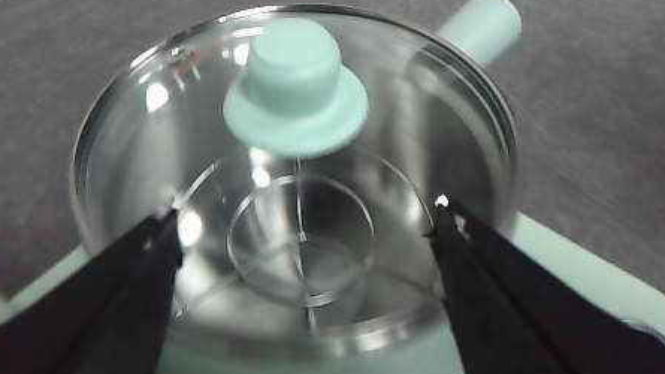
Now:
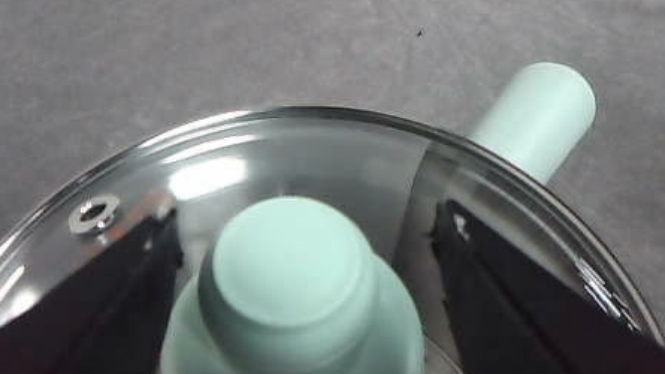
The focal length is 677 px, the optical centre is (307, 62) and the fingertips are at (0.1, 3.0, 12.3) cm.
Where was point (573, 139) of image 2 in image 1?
[505, 44]
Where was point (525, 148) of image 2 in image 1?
[467, 44]
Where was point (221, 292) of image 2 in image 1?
[257, 53]
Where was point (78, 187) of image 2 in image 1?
[170, 43]
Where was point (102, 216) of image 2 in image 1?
[183, 54]
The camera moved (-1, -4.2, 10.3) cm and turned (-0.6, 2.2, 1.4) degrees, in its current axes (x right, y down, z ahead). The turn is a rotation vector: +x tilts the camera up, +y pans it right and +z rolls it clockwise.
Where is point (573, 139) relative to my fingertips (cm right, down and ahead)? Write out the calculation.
Same point in image 1: (505, 44)
Lens distortion: small
Corrected for the turn = (505, 44) rotated by (0.6, -2.2, -1.4) degrees = (477, 33)
Parallax in y = 33 - 139 = -106 px
Pixels from centre = 33 - 62 = -29 px
Depth = (focal length · move down - pixels from centre · move ahead) / parallax = (677 · (-4.2) - (-29) · 10.3) / (-106) = (-2843.4 - (-298.7)) / (-106) = -2544.7 / (-106) = 24.0 cm
Right of the camera = (x - centre x) · depth / focal length = (573 - 307) · 24.0 / 677 = 9.4 cm
Down from the camera = (y - centre y) · depth / focal length = (139 - 62) · 24.0 / 677 = 2.7 cm
From the fingertips = (right, down, depth) - fingertips = (9.4, 2.7, 24.0) - (0.1, 3.0, 12.3) = (9.3, -0.3, 11.7) cm
Is that point where the fingertips would close? no
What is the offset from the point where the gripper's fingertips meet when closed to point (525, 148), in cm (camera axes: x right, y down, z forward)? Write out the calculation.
Same point in image 1: (467, 44)
Lens distortion: small
Corrected for the turn = (467, 44) rotated by (0.6, -2.2, -1.4) degrees = (439, 34)
Parallax in y = 34 - 148 = -114 px
Pixels from centre = 34 - 62 = -28 px
Depth = (focal length · move down - pixels from centre · move ahead) / parallax = (677 · (-4.2) - (-28) · 10.3) / (-114) = (-2843.4 - (-288.4)) / (-114) = -2555 / (-114) = 22.4 cm
Right of the camera = (x - centre x) · depth / focal length = (525 - 307) · 22.4 / 677 = 7.2 cm
Down from the camera = (y - centre y) · depth / focal length = (148 - 62) · 22.4 / 677 = 2.8 cm
From the fingertips = (right, down, depth) - fingertips = (7.2, 2.8, 22.4) - (0.1, 3.0, 12.3) = (7.1, -0.2, 10.1) cm
Is that point where the fingertips would close? no
